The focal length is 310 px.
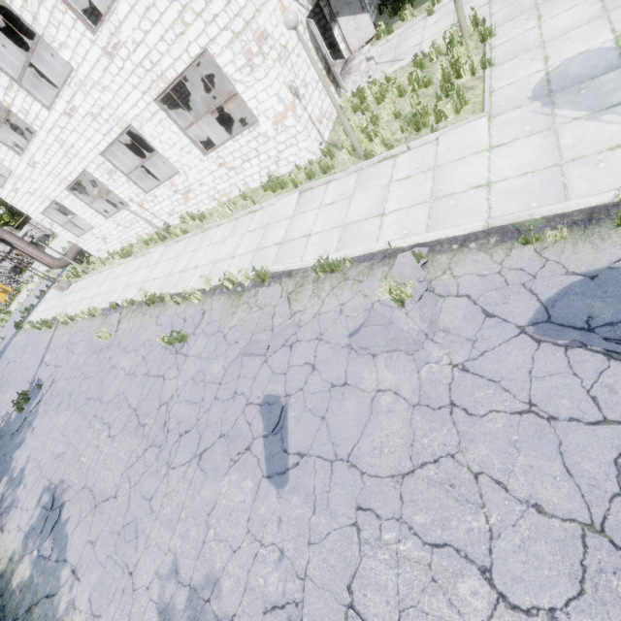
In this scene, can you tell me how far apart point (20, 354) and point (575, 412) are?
26.5m

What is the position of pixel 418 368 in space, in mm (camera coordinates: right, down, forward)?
(1545, 824, 4434)

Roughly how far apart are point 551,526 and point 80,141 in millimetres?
17060

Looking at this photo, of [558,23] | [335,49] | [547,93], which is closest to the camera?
[547,93]

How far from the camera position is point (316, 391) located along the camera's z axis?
17.1 ft

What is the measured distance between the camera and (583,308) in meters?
3.67

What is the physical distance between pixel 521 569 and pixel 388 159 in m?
7.82

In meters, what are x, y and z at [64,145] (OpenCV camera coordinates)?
(-10.02, -6.74, 12.65)

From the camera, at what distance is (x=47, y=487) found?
866 cm

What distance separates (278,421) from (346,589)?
2357mm

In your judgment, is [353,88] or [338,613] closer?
[338,613]

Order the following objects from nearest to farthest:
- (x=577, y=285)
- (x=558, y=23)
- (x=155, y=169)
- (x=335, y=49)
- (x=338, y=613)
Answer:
(x=338, y=613) → (x=577, y=285) → (x=558, y=23) → (x=335, y=49) → (x=155, y=169)

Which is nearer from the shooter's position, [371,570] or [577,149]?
[371,570]

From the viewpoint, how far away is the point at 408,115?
8.30m

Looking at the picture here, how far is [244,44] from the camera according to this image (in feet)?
25.7

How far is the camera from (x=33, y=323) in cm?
2208

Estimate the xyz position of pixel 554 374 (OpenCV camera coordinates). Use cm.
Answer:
(275, 72, 350)

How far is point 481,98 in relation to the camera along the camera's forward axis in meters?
6.90

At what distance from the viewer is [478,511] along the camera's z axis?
3.24 metres

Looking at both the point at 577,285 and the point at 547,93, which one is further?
the point at 547,93

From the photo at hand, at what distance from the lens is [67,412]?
418 inches

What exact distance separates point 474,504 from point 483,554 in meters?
0.42

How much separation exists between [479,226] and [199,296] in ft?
24.8
